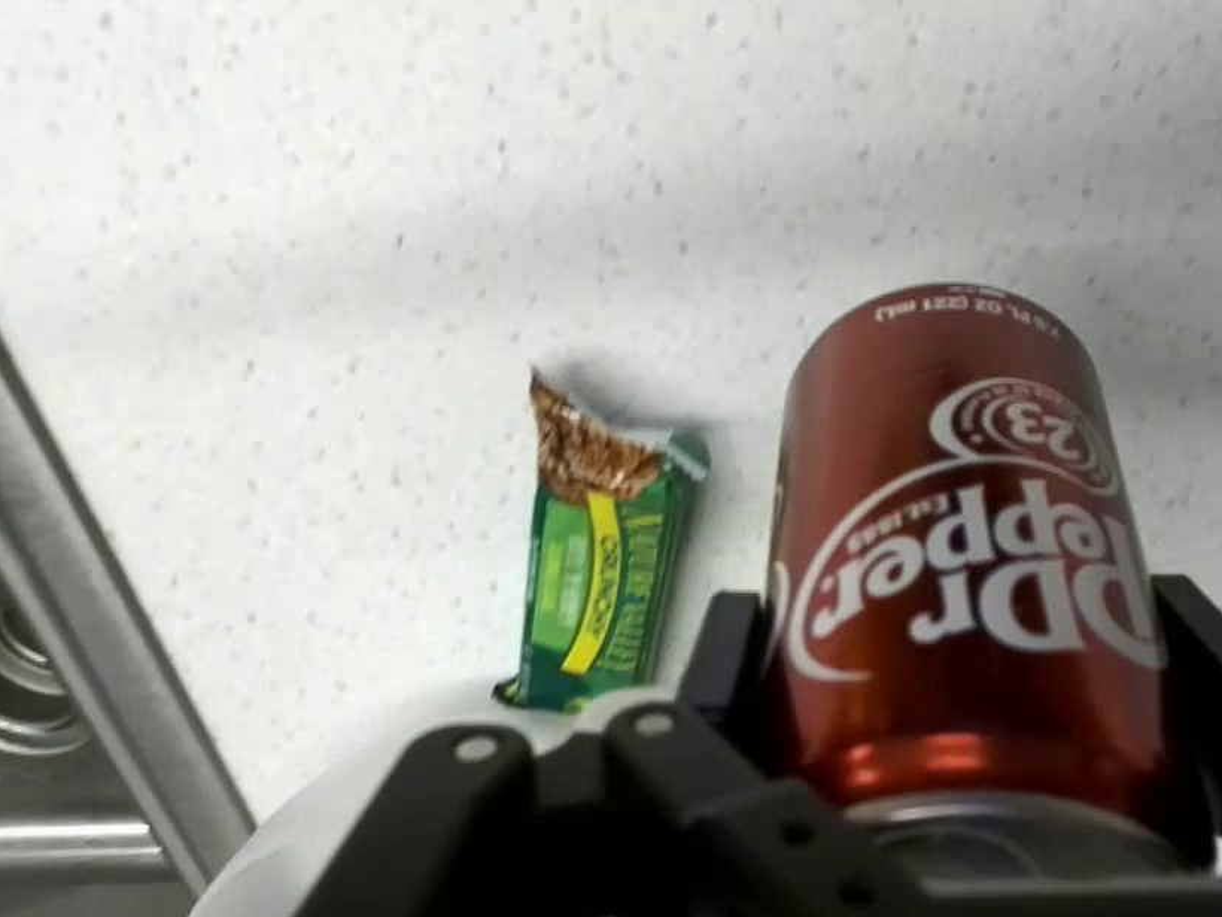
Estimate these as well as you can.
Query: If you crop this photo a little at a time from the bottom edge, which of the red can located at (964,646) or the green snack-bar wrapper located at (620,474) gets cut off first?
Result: The red can
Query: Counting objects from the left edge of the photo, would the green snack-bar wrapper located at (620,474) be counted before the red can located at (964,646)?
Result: Yes
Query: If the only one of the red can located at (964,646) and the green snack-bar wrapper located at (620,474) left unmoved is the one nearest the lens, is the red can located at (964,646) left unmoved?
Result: Yes
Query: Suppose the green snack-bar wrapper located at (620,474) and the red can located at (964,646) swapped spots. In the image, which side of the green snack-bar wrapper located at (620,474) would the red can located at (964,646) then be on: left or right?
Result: Left
